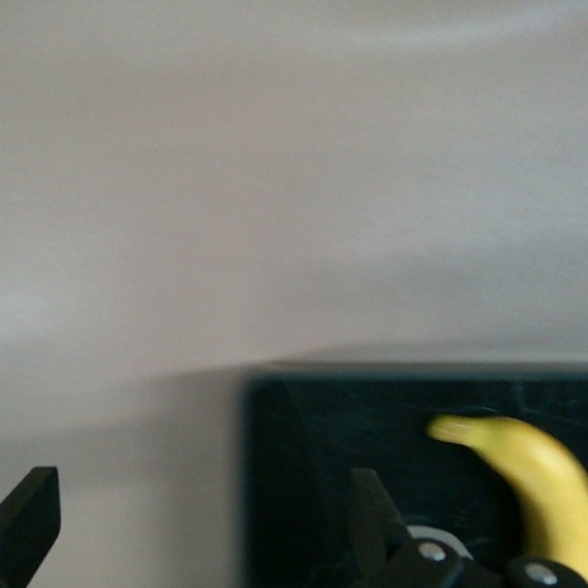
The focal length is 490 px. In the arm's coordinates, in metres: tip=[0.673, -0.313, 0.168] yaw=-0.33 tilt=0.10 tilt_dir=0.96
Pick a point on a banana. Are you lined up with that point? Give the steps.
Banana: at (541, 494)
Where the gripper would land: (213, 401)
Error right in the image ≈ 0.205 m
Error up in the image ≈ -0.056 m
Image right, in the arm's axes = (cos(yaw), sin(yaw)) = (cos(-0.33), sin(-0.33)) = (0.946, -0.324)
Image up, in the arm's axes = (-sin(yaw), cos(yaw)) = (0.324, 0.946)
Move = error right * image right + error up * image up = 0.205 * (0.946, -0.324) + (-0.056) * (0.324, 0.946) = (0.176, -0.119) m
Target = tip + move = (0.673, -0.313) + (0.176, -0.119) = (0.849, -0.432) m
Length of the move = sqrt(0.176^2 + (-0.119)^2) = 0.212 m
Lined up (within 0.02 m)? 0.212 >= 0.02, so no
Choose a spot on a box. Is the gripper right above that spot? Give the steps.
Box: at (332, 508)
Where the gripper would land: (213, 401)
Error right in the image ≈ 0.081 m
Error up in the image ≈ -0.076 m
Image right, in the arm's axes = (cos(yaw), sin(yaw)) = (cos(-0.33), sin(-0.33)) = (0.946, -0.324)
Image up, in the arm's axes = (-sin(yaw), cos(yaw)) = (0.324, 0.946)
Move = error right * image right + error up * image up = 0.081 * (0.946, -0.324) + (-0.076) * (0.324, 0.946) = (0.052, -0.098) m
Target = tip + move = (0.673, -0.313) + (0.052, -0.098) = (0.725, -0.411) m
Length of the move = sqrt(0.052^2 + (-0.098)^2) = 0.111 m
Lined up (within 0.02 m)? 0.111 >= 0.02, so no
